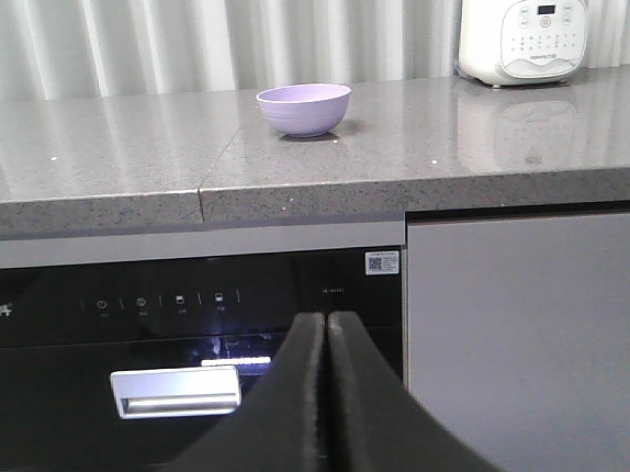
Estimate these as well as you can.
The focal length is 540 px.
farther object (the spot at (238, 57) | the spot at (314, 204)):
the spot at (238, 57)
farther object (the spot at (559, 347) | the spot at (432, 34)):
the spot at (432, 34)
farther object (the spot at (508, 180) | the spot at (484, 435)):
the spot at (484, 435)
